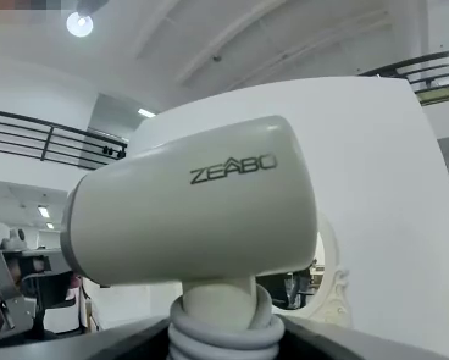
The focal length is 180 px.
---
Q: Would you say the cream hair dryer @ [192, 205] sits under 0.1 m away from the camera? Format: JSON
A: {"result": true}
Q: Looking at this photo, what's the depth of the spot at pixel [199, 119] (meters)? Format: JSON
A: {"result_m": 1.81}
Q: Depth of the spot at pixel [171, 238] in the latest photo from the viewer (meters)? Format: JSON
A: {"result_m": 0.06}
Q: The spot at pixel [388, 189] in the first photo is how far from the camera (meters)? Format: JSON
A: {"result_m": 0.63}
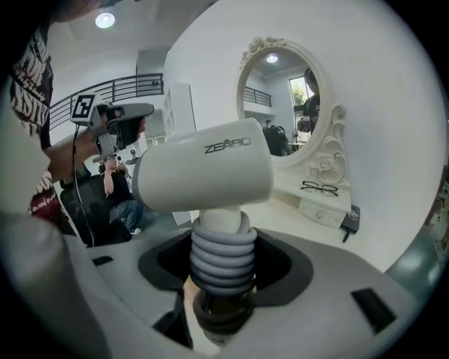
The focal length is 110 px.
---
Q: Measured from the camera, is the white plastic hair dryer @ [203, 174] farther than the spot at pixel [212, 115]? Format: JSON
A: {"result": false}
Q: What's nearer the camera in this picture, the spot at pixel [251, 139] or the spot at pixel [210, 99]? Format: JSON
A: {"result": "spot at pixel [251, 139]"}
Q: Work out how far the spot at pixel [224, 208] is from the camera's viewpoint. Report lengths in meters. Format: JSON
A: {"result_m": 0.07}
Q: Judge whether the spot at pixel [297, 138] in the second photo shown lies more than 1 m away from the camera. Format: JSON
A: {"result": false}
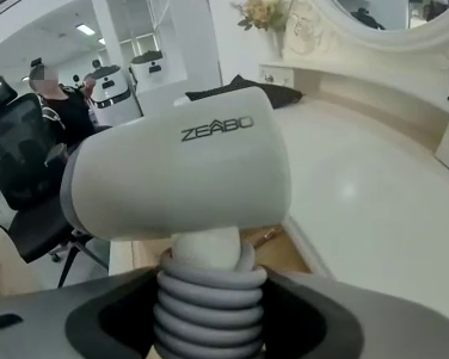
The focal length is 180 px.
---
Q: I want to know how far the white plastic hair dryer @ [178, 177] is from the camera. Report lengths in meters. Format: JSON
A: {"result_m": 0.06}
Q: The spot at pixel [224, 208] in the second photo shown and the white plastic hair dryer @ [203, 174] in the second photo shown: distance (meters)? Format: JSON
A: {"result_m": 0.03}
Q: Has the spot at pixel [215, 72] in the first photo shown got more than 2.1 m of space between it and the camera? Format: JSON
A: {"result": true}
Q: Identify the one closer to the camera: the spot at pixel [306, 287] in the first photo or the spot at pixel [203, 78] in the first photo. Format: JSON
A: {"result": "spot at pixel [306, 287] in the first photo"}
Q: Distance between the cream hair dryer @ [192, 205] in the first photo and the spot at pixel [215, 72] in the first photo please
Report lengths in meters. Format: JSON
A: {"result_m": 5.72}
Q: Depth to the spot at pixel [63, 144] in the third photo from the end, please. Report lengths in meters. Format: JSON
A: {"result_m": 3.01}
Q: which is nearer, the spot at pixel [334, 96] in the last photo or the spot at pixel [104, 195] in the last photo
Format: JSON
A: {"result": "spot at pixel [104, 195] in the last photo"}
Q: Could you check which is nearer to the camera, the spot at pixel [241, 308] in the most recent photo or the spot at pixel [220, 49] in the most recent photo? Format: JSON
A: {"result": "spot at pixel [241, 308] in the most recent photo"}
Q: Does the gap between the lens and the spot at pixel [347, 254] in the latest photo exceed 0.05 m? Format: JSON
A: {"result": true}
